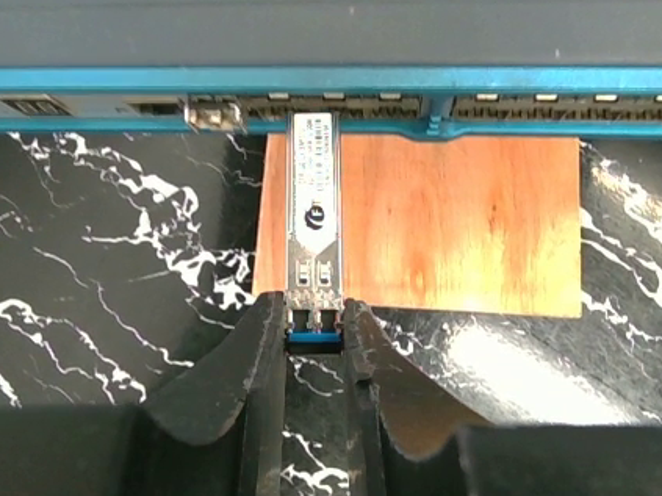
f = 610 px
The scene depth at the spot at (224, 221) is 17.7 inches.
The scene depth at the spot at (609, 163) is 17.1 inches.
By my estimate, the spot at (259, 186) is 17.8 inches from the camera.
